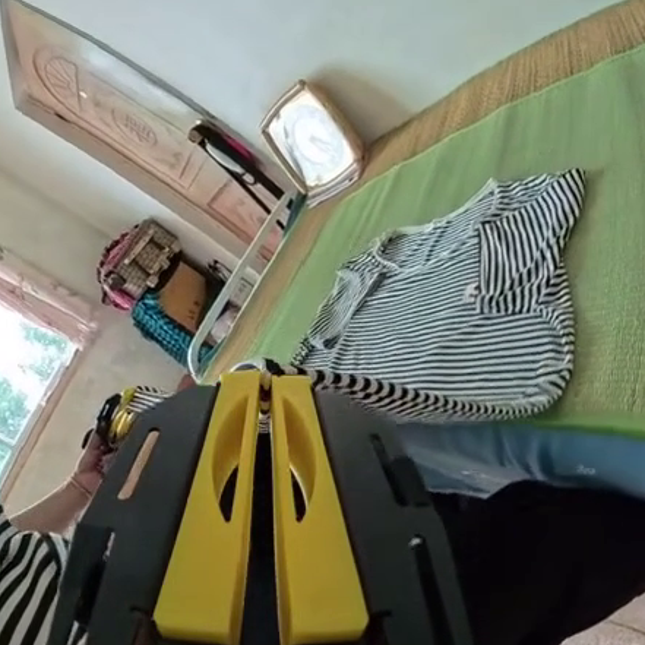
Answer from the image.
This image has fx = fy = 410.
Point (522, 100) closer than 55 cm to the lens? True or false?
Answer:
false
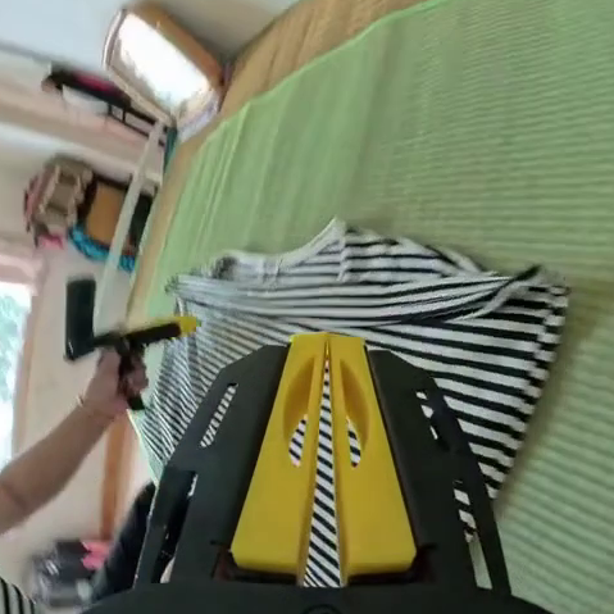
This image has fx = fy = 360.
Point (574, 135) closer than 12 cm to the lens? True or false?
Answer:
false
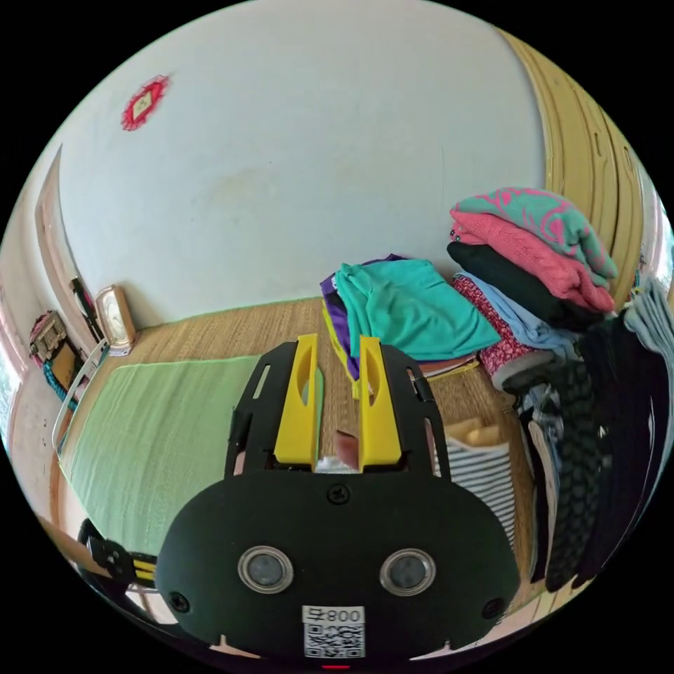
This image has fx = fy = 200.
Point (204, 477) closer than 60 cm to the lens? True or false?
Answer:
true
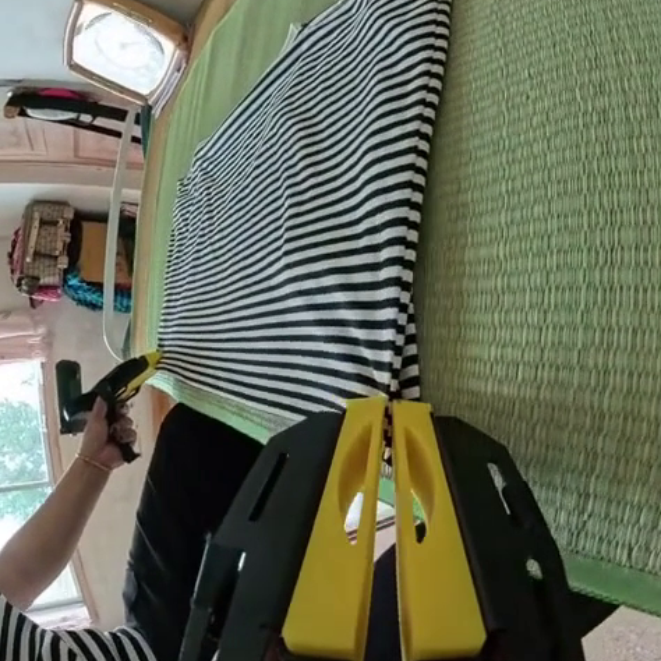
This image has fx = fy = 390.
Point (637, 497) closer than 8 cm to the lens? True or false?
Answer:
false
